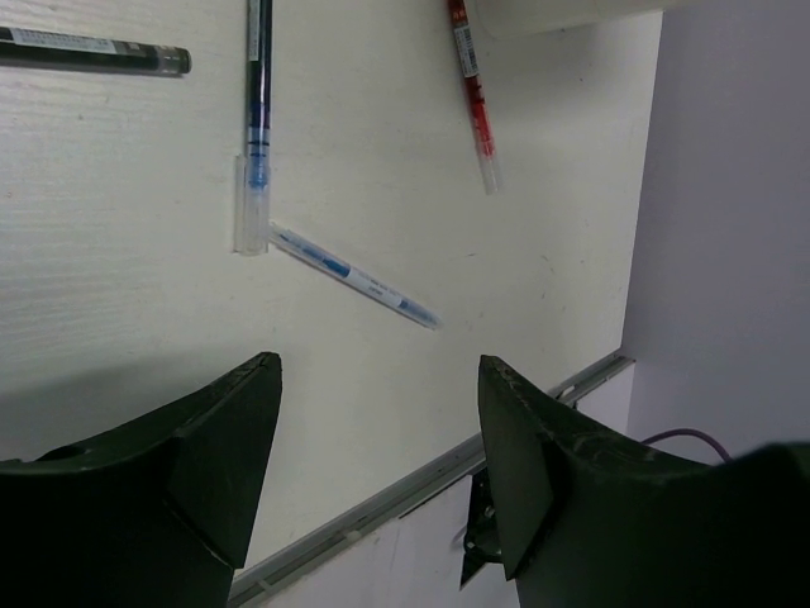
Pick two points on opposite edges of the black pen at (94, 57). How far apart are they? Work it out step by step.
Physical span ≈ 1.1 cm
Opposite edges: (93, 69), (96, 38)
Apparent span = √((96 - 93)² + (69 - 38)²) = 31 px
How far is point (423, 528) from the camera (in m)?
0.383
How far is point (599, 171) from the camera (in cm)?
50.4
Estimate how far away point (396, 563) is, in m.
0.366
